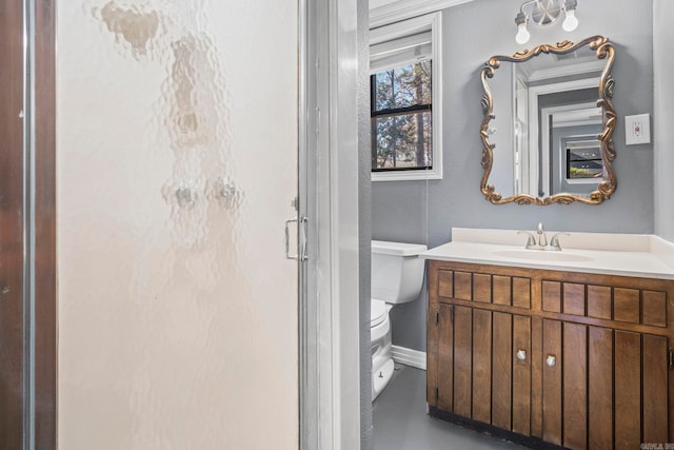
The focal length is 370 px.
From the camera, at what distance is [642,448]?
1.29 m

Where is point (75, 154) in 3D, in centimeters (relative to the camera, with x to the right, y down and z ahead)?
(-28, -8, 40)

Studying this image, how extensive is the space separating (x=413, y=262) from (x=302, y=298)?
4.74 feet

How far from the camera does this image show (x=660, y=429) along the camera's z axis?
126 centimetres

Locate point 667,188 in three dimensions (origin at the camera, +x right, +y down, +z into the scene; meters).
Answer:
(1.30, -0.15, 1.44)

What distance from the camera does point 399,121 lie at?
231 centimetres

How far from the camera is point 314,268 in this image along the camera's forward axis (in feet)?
2.54

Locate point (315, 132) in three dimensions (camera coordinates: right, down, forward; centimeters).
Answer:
(-5, -20, 78)

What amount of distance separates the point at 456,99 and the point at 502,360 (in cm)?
143

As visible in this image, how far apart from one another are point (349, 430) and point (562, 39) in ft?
6.72

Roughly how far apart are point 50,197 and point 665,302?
1.69m

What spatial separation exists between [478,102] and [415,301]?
47.8 inches

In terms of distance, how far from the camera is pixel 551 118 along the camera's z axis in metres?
1.89

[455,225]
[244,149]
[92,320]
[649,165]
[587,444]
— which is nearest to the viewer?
[92,320]

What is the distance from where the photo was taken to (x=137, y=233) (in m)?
0.47

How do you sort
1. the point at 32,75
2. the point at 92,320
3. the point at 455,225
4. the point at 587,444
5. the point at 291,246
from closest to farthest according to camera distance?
1. the point at 32,75
2. the point at 92,320
3. the point at 291,246
4. the point at 587,444
5. the point at 455,225

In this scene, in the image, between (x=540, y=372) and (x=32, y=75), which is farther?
(x=540, y=372)

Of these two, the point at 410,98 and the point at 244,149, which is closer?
the point at 244,149

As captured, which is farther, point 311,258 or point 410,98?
point 410,98

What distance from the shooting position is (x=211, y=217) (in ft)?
1.89

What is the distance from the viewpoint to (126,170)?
0.45m

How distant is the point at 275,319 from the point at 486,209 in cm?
168

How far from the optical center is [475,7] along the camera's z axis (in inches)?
80.9
